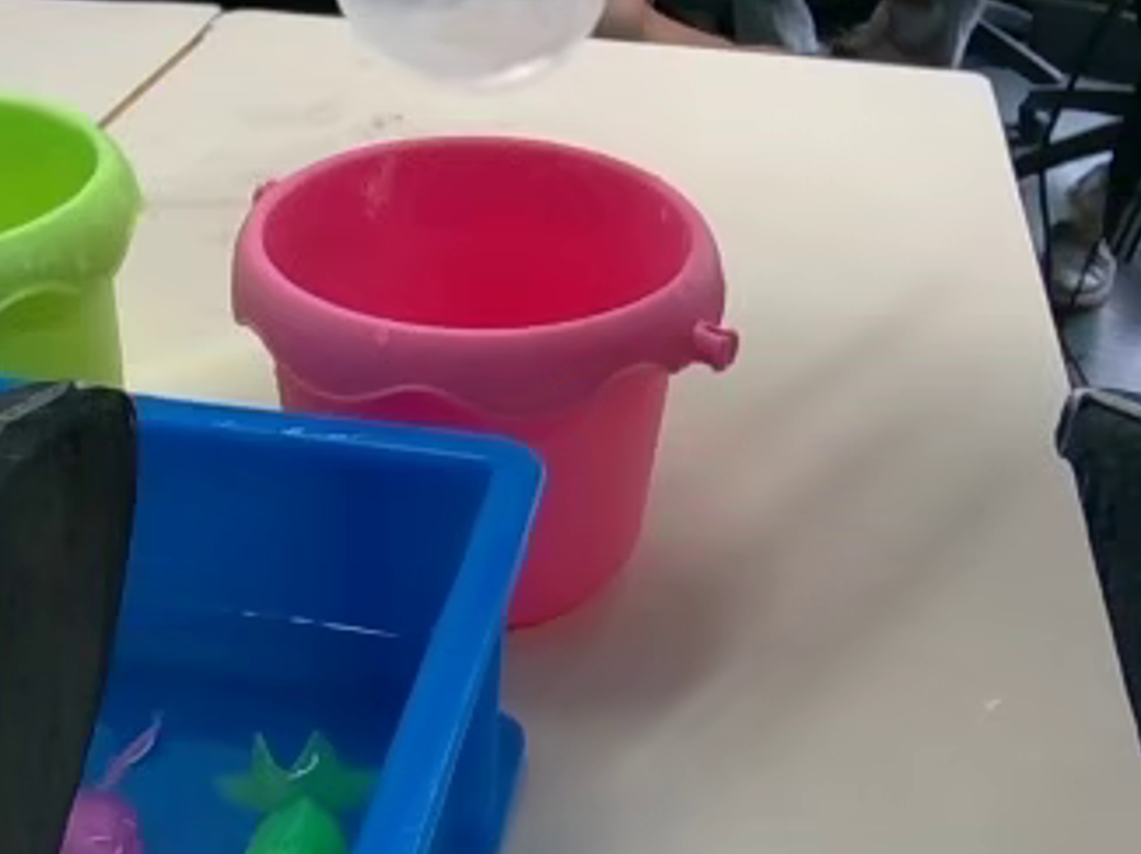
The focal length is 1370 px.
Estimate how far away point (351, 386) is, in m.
0.281
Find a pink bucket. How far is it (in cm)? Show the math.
Location: (495, 285)
Edge pixels: (334, 157), (653, 461)
Size in pixels = √((653 - 334)² + (461 - 157)²) = 441 px
Real size ≈ 11.0 cm
Distance = focal length · real size / size in pixels = 1370 · 11.0 / 441 = 34.2 cm
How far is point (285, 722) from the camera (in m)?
0.285
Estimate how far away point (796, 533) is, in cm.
36.5
